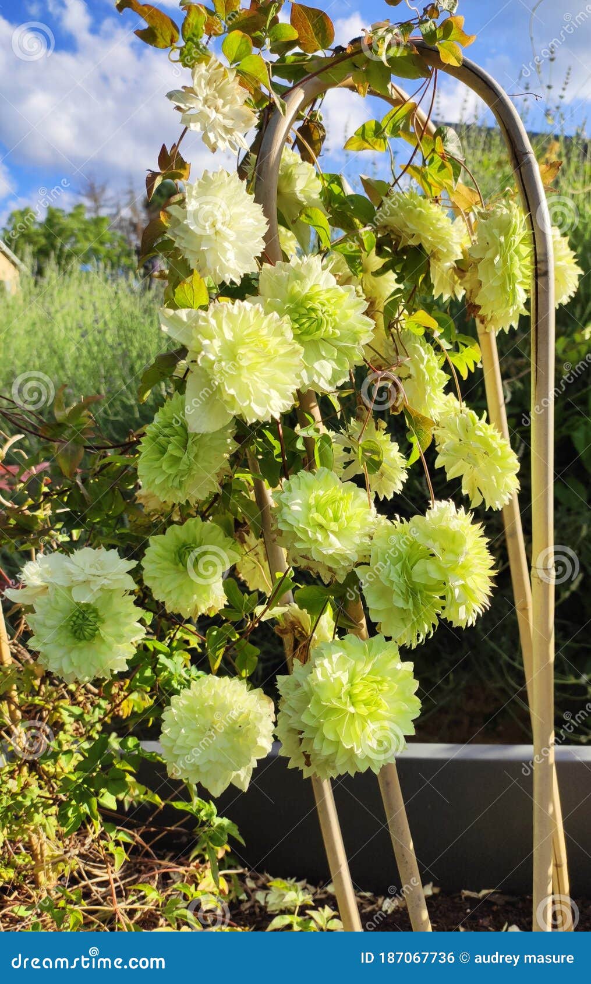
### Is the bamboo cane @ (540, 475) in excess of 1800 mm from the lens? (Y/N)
N.

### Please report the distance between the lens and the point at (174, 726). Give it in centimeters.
62.8

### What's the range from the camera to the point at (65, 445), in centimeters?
69.4

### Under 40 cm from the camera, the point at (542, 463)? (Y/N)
N.

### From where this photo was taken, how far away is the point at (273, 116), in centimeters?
64.1

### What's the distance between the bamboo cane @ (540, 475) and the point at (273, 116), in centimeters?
30.8

